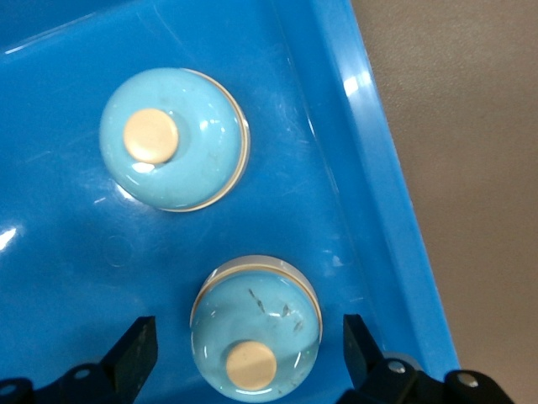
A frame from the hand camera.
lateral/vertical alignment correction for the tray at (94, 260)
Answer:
Left by 3.2 inches, up by 1.1 inches
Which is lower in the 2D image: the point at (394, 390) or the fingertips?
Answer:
The point at (394, 390)
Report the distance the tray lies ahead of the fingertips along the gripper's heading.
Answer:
Roughly 0.4 inches
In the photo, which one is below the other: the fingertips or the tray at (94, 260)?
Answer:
The fingertips
